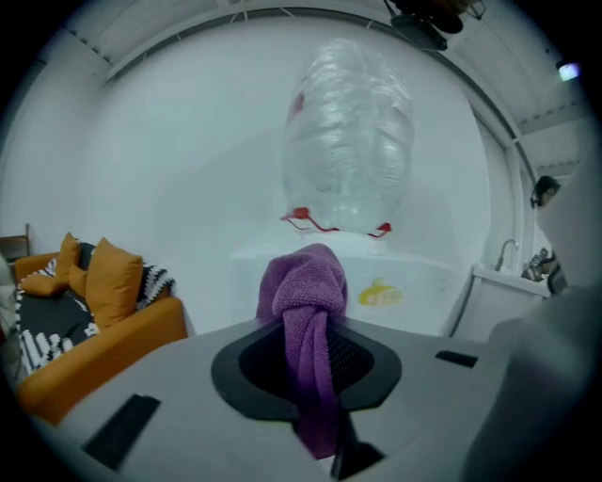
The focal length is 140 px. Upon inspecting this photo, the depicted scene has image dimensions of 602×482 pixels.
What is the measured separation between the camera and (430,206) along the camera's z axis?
51.9 centimetres

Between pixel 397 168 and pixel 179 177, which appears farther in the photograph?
pixel 179 177

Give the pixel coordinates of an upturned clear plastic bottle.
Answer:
(348, 131)

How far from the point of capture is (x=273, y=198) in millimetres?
484

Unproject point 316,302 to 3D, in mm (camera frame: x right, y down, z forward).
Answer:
(10, 43, 93)

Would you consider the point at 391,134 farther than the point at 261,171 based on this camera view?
No

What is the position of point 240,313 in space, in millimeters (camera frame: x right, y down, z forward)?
(-240, 281, 497)

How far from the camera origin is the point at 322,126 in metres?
0.164

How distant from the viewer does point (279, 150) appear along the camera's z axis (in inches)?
18.73

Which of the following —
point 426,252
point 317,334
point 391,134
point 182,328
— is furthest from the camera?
point 426,252

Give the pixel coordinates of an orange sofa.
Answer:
[118, 350]

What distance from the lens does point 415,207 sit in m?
0.515

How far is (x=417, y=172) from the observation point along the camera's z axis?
1.658 feet

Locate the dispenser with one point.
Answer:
(414,288)

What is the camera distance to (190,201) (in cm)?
46.8

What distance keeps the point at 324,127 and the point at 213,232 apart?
0.492 m

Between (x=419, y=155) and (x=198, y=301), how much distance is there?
118.7 cm

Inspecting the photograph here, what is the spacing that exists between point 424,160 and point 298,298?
844mm

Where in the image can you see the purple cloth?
[304, 281]

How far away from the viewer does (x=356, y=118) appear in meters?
0.150

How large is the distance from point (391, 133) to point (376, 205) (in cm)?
11.1
